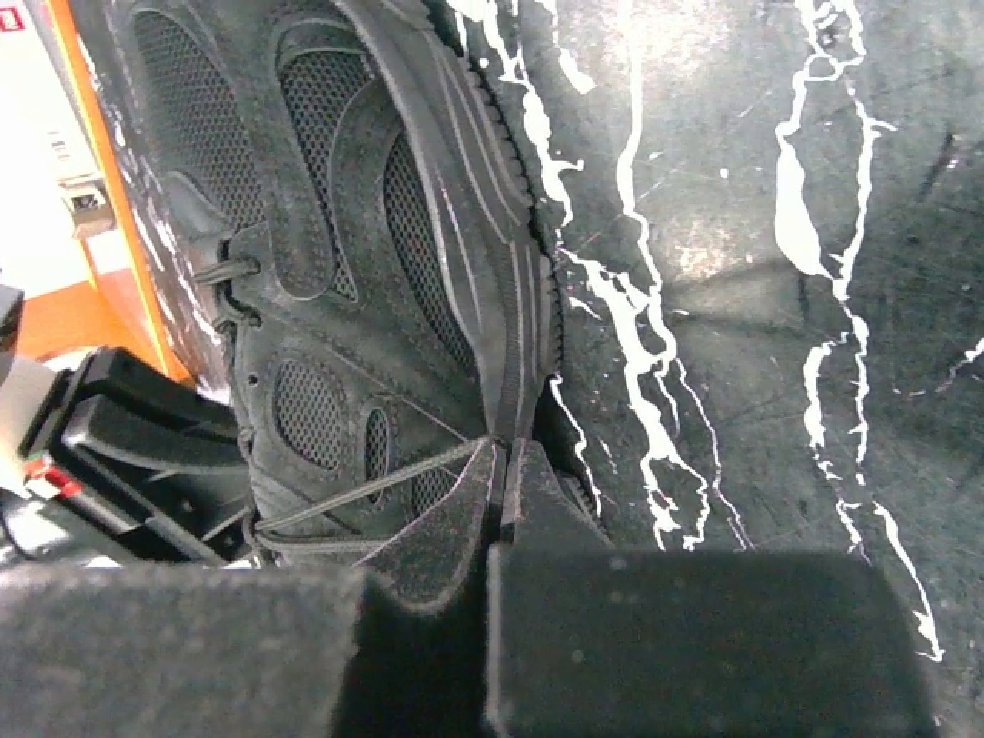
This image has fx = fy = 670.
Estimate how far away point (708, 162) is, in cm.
14.5
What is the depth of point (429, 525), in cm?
9.6
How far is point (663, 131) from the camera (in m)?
0.149
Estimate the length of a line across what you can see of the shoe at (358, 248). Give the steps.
Physical size ≈ 9.2 cm
Edge pixels: (211, 289), (529, 203)
Size in pixels = √((529 - 211)² + (289 - 203)²) = 329 px
